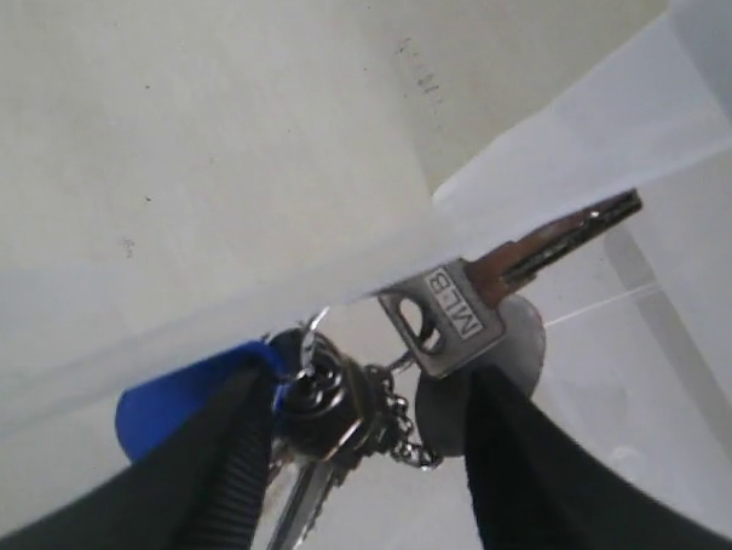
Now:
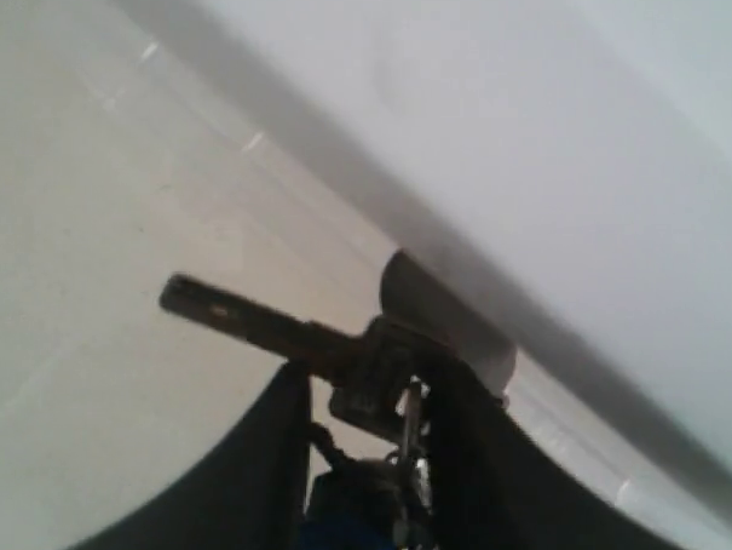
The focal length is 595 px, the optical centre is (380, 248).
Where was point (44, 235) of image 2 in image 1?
[305, 269]
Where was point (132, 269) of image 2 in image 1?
[360, 324]
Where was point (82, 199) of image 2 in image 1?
[345, 250]
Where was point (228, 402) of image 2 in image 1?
[393, 475]
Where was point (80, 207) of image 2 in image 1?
[341, 257]
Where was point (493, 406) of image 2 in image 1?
on the gripper
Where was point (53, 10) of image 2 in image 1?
[383, 93]
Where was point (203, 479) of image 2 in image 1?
on the gripper
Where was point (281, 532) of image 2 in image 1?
on the gripper
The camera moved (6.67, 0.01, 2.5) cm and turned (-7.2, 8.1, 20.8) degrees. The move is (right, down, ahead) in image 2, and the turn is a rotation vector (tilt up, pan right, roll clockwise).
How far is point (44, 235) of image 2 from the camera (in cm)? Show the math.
Same point in image 1: (305, 269)
Lens distortion: small
Without the rotation = (305, 269) rotated by (7.2, -8.1, -20.8) degrees = (218, 237)
Disparity in x = 218 - 44 = 174 px
Pixels from centre = 218 - 380 = -162 px
Depth = (focal length × move right - pixels from centre × move ahead) / disparity = (595 × 6.67 - (-162) × 2.5) / 174 = (3968.65 - (-405)) / 174 = 4373.65 / 174 = 25.1 cm
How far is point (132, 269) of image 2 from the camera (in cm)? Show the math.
Same point in image 1: (360, 324)
Lens distortion: small
Without the rotation = (360, 324) rotated by (7.2, -8.1, -20.8) degrees = (292, 268)
Disparity in x = 292 - 132 = 160 px
Pixels from centre = 292 - 380 = -88 px
Depth = (focal length × move right - pixels from centre × move ahead) / disparity = (595 × 6.67 - (-88) × 2.5) / 160 = (3968.65 - (-220)) / 160 = 4188.65 / 160 = 26.2 cm
